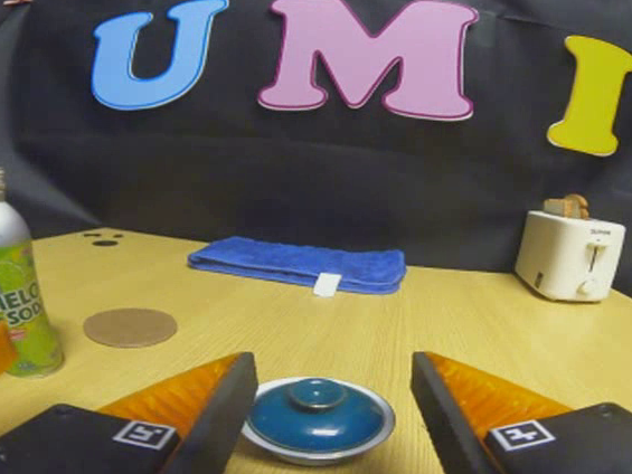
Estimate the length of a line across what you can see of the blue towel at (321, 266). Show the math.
Physical span ≈ 36.4 cm
Edges: (190, 255), (402, 273)
Span in the image = √((402 − 190)² + (273 − 255)²) = 213 px
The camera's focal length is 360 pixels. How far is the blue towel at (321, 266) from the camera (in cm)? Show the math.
Distance = focal length × physical span / span in the image = 360 × 36.4 / 213 = 61.5 cm
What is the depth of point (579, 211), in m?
0.534
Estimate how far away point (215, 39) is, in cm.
55.4
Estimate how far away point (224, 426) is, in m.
0.098
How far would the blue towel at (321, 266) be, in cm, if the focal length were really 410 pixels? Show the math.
Distance = focal length × physical span / span in the image = 410 × 36.4 / 213 = 70.1 cm
